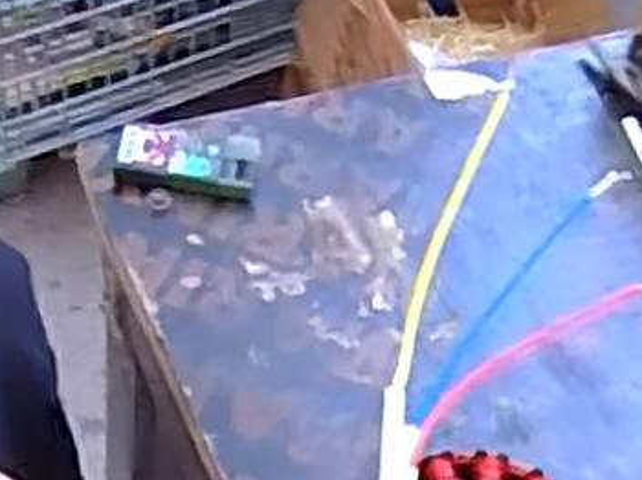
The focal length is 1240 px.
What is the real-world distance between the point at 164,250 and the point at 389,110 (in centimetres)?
15.2

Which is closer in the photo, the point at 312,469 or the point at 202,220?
the point at 312,469

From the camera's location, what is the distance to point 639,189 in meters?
0.629

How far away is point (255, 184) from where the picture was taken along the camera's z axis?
0.594 meters

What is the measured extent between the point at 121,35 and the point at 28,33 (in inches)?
3.94

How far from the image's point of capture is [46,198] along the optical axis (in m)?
1.342

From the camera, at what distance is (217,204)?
1.934 feet

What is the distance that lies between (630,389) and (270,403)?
157 mm

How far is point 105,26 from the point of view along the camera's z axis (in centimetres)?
121.0

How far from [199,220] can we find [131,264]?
0.132 ft

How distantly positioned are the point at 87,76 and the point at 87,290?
0.726 ft

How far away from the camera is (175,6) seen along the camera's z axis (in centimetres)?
125.5

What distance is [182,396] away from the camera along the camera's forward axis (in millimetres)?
516

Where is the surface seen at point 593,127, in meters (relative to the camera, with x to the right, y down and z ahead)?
(0.141, -0.059, 0.661)

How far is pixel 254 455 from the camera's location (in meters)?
0.502

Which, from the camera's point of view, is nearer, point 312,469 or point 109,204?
point 312,469

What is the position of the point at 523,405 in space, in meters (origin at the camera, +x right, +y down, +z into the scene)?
(0.084, 0.069, 0.537)

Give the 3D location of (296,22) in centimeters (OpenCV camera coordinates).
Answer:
(-2.6, -23.5, 132.8)

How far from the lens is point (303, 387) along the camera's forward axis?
52.2 cm

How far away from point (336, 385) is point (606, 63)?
0.916 feet
